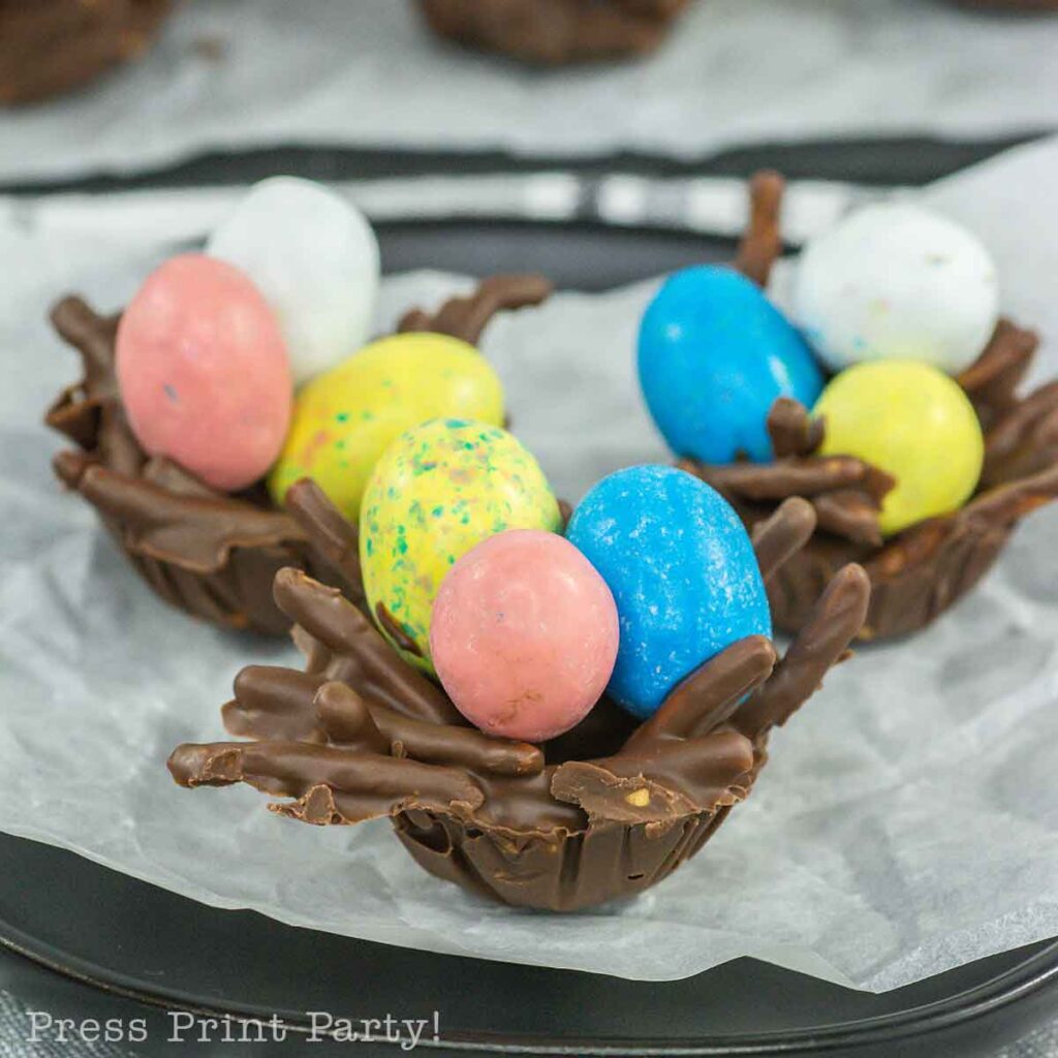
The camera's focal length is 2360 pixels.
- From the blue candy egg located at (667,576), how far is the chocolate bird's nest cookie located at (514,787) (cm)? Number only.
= 2.6
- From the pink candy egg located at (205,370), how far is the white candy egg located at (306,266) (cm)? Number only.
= 2.3
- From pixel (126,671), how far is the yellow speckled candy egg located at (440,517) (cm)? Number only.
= 6.1
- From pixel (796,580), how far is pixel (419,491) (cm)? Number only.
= 5.9
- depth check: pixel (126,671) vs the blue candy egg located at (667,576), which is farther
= pixel (126,671)
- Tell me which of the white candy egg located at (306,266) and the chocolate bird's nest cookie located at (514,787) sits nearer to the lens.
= chocolate bird's nest cookie
